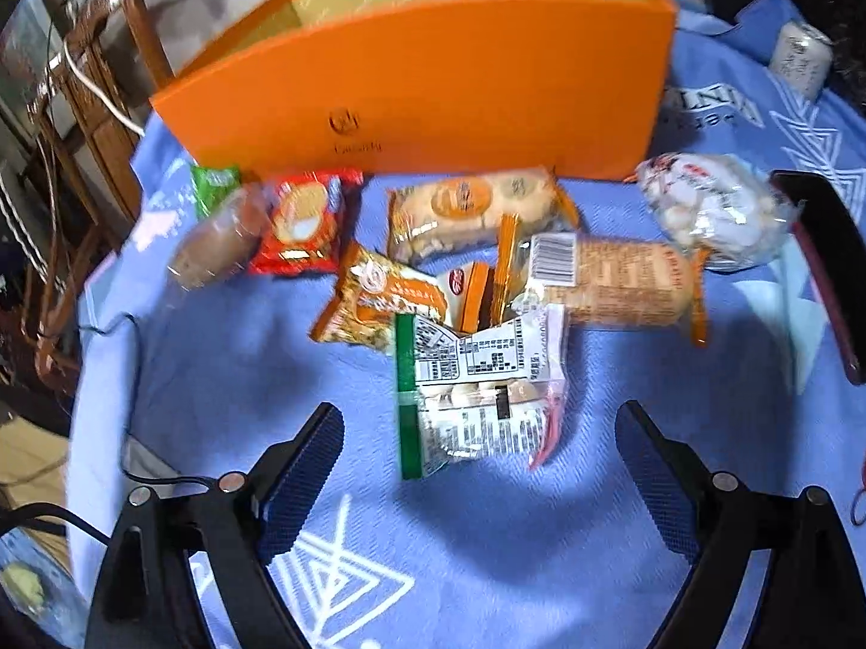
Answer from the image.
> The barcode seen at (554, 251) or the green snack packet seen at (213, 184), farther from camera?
The green snack packet
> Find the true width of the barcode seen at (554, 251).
21 mm
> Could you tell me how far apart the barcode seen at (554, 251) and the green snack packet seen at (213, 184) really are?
246 mm
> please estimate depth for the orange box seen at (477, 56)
144 mm
